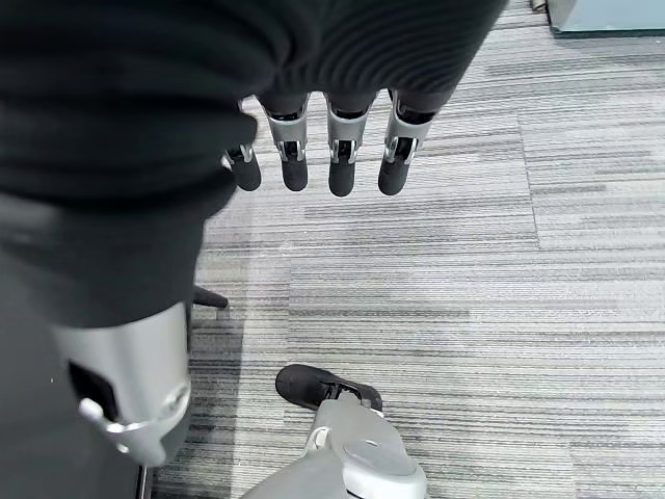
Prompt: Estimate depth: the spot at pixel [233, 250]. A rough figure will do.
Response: About 68 centimetres

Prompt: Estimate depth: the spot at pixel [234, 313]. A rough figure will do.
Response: About 65 centimetres

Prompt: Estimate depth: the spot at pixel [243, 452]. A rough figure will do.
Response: About 58 centimetres

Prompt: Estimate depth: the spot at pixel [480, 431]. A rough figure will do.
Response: About 54 centimetres

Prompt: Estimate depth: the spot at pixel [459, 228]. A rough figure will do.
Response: About 64 centimetres

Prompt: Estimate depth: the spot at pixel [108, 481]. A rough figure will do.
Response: About 33 centimetres

